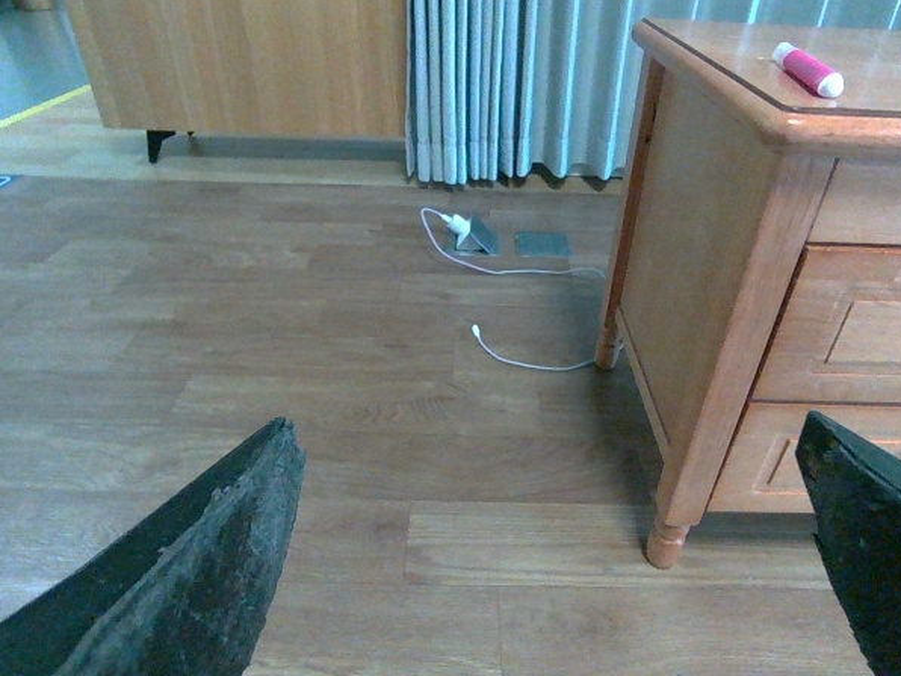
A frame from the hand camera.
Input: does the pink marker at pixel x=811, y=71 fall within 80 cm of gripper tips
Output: Yes.
